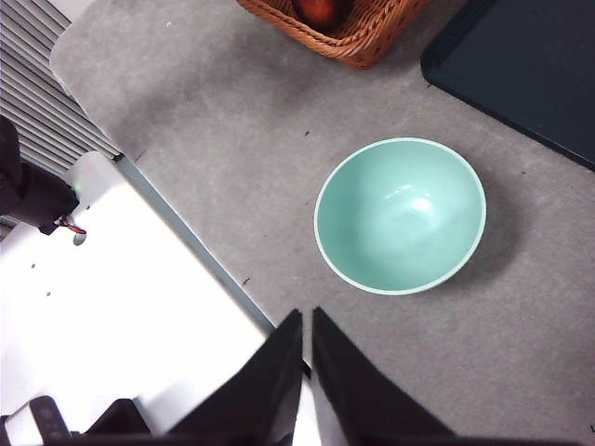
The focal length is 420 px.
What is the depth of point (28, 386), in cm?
43.0
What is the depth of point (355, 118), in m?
0.401
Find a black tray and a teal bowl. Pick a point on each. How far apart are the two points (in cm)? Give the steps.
Black tray: at (515, 58), depth: about 35.8 cm
Teal bowl: at (400, 214), depth: about 34.8 cm
Difference in the image plane: about 16.7 cm
Depth difference = 35.8 - 34.8 = 1.0 cm
Total distance = sqrt(difference in the image plane^2 + depth difference^2) = sqrt(16.7^2 + 1.0^2) = 16.7 cm
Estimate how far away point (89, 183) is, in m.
0.505
